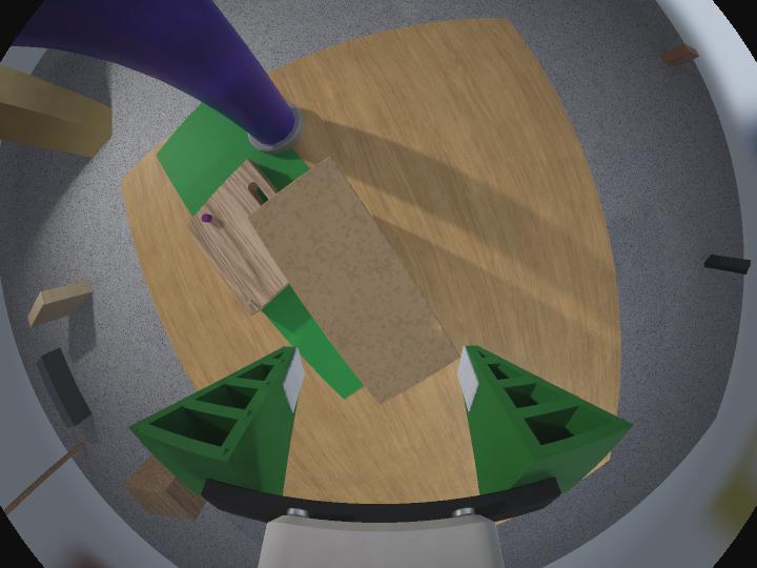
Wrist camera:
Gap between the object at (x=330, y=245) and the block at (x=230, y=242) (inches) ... 0.5
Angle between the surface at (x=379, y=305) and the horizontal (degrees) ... 0
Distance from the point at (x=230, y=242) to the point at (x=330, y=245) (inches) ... 11.4
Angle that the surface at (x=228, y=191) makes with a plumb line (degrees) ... 90
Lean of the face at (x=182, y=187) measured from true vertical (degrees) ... 89
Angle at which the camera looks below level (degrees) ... 81
